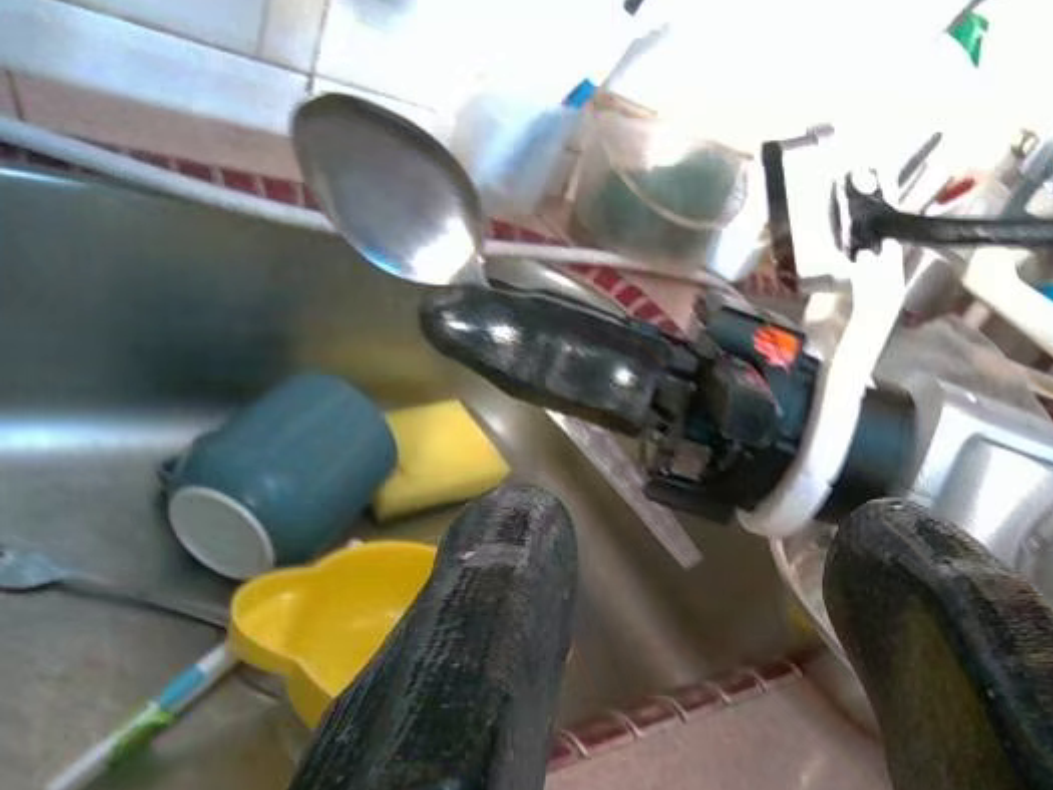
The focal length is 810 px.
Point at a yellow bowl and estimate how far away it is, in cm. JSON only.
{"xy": [309, 622], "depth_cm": 34.7}
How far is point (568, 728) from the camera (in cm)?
22.6
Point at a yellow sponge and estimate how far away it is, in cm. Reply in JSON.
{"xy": [448, 460], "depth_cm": 50.3}
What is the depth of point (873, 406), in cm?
22.7
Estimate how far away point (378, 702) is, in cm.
6.3
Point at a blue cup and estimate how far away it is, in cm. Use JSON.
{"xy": [265, 490], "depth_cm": 36.9}
